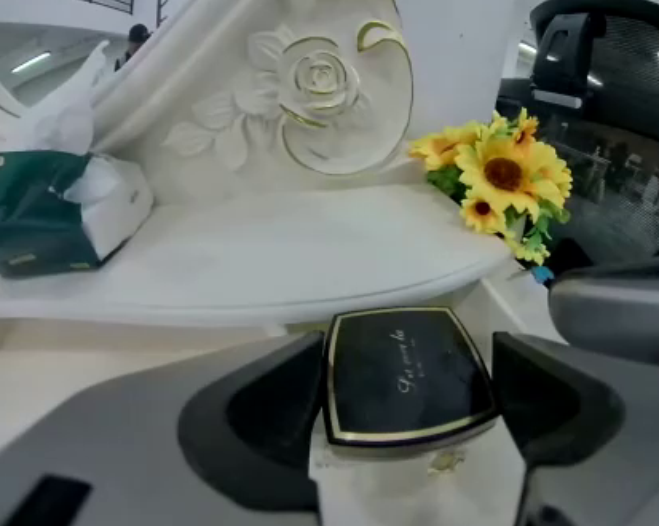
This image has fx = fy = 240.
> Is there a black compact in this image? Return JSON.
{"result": true}
